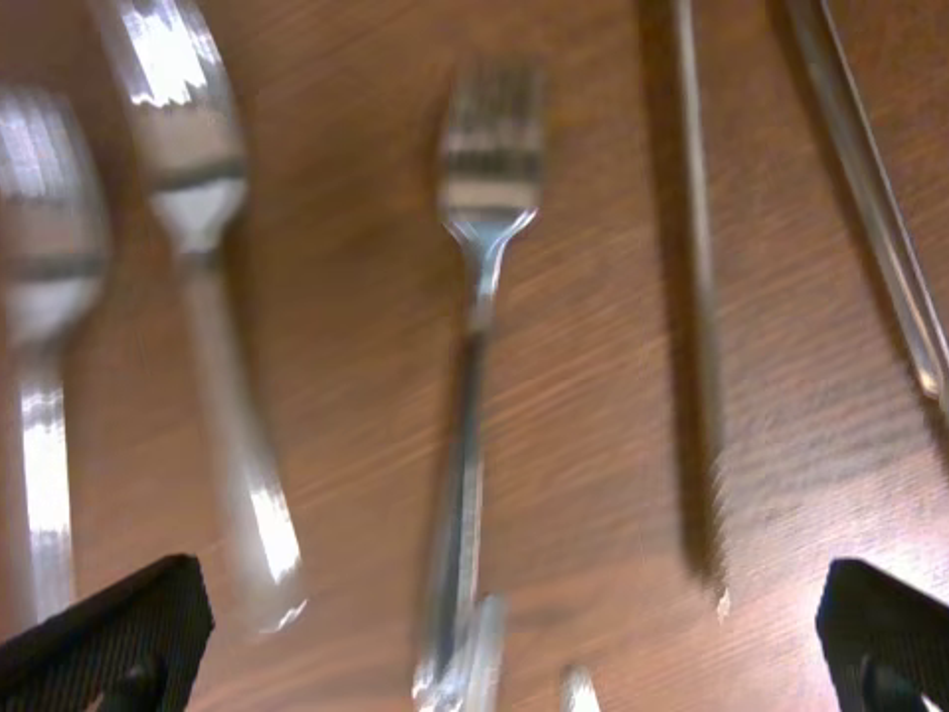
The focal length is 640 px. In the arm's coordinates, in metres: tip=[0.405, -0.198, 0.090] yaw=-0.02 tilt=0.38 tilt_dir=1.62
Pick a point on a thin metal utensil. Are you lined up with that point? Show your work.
Thin metal utensil: pixel (940, 378)
Spot straight below the gripper: (517, 454)
Offset right in the picture: about 0.123 m
Offset up in the picture: about 0.023 m
Picture right, in the arm's axes = (cos(yaw), sin(yaw)) = (cos(-0.02), sin(-0.02)) = (1.000, -0.020)
Picture up, in the arm's axes = (-sin(yaw), cos(yaw)) = (0.020, 1.000)
Move = offset right * picture right + offset up * picture up = 0.123 * (1.000, -0.020) + 0.023 * (0.020, 1.000) = (0.123, 0.021) m
New position = tip + move = (0.405, -0.198) + (0.123, 0.021) = (0.528, -0.177) m
Length of the move = sqrt(0.123^2 + 0.021^2) = 0.125 m
Lined up (within 0.02 m)? 0.125 >= 0.02, so no
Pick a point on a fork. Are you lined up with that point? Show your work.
Fork: pixel (30, 135)
Spot straight below the gripper: (517, 454)
Offset right in the picture: about -0.147 m
Offset up in the picture: about 0.095 m
Picture right, in the arm's axes = (cos(yaw), sin(yaw)) = (cos(-0.02), sin(-0.02)) = (1.000, -0.020)
Picture up, in the arm's axes = (-sin(yaw), cos(yaw)) = (0.020, 1.000)
Move = offset right * picture right + offset up * picture up = -0.147 * (1.000, -0.020) + 0.095 * (0.020, 1.000) = (-0.145, 0.098) m
New position = tip + move = (0.405, -0.198) + (-0.145, 0.098) = (0.260, -0.100) m
Length of the move = sqrt((-0.145)^2 + 0.098^2) = 0.175 m
Lined up (within 0.02 m)? 0.175 >= 0.02, so no
